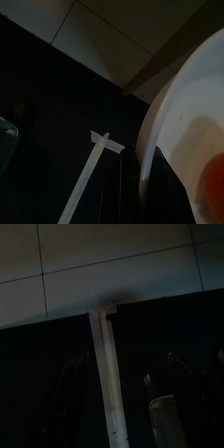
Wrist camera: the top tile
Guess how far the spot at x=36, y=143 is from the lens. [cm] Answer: 60.8 cm
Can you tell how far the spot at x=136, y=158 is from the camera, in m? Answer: 0.083 m
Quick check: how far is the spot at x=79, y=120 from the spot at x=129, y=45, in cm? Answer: 33.0 cm
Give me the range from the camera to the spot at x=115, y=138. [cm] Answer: 69.5 cm
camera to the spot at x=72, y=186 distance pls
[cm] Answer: 64.4 cm
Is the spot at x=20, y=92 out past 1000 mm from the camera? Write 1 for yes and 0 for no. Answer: 0
